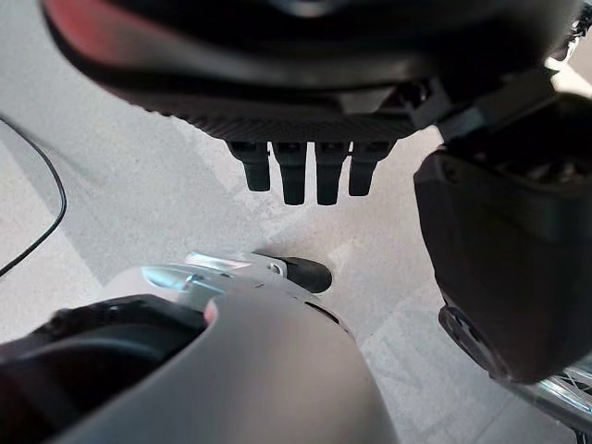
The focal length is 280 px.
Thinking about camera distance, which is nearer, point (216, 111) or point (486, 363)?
point (216, 111)

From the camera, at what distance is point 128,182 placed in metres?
0.577

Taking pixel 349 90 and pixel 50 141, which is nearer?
pixel 349 90

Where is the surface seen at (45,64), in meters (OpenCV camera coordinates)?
(-0.560, -0.351, 0.588)

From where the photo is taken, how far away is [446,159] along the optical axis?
2.50 inches

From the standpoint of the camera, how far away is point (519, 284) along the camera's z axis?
0.062m

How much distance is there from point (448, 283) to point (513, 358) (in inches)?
0.97

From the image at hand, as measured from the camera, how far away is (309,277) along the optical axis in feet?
1.764

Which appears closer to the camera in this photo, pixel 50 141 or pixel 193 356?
pixel 193 356

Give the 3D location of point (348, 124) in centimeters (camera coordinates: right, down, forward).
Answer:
(1.0, -2.6, 7.0)

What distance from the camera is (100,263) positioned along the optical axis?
22.11 inches

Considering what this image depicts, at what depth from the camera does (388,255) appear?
0.589m

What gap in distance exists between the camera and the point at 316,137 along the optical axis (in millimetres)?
82

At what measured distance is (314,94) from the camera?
0.057 meters

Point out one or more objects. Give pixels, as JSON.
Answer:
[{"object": "floor", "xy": [138, 185]}]

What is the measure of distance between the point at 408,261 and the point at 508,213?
0.564 meters

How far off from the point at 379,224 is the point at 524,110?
21.64 inches

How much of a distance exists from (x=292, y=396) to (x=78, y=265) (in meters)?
0.665
